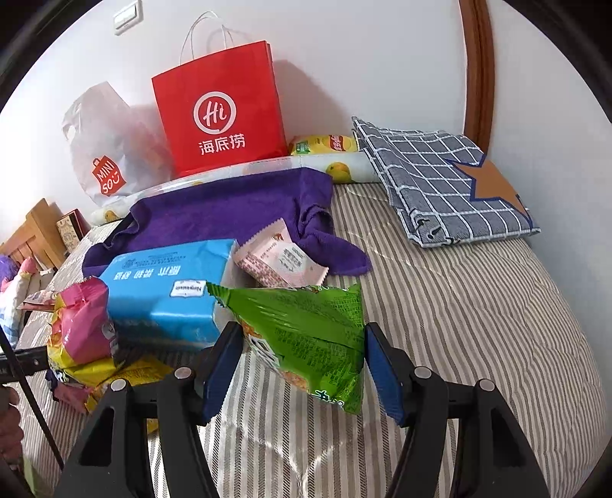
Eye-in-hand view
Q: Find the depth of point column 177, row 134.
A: 360 mm
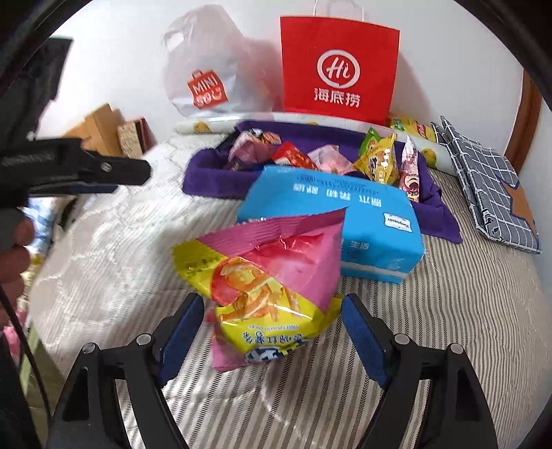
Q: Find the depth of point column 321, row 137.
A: 366 mm
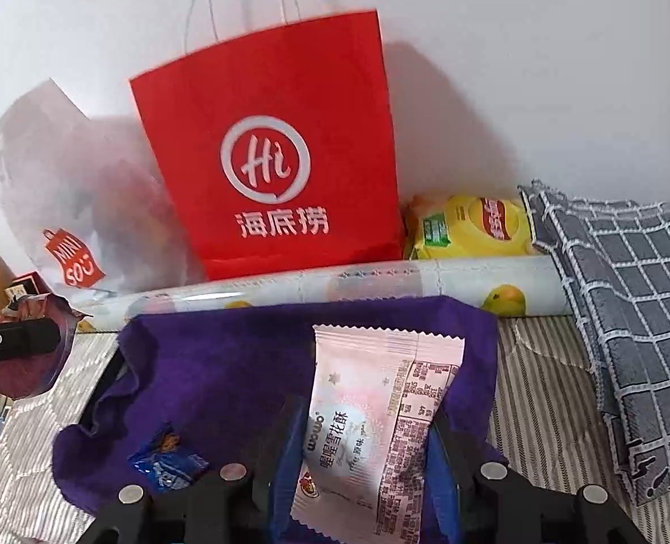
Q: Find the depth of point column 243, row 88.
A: 254 mm
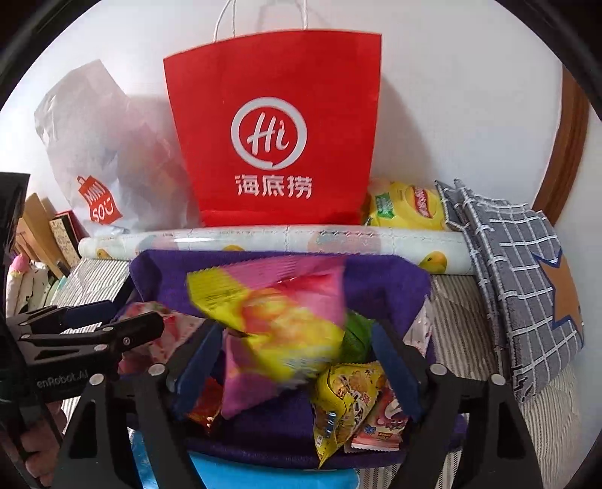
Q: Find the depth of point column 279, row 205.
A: 287 mm
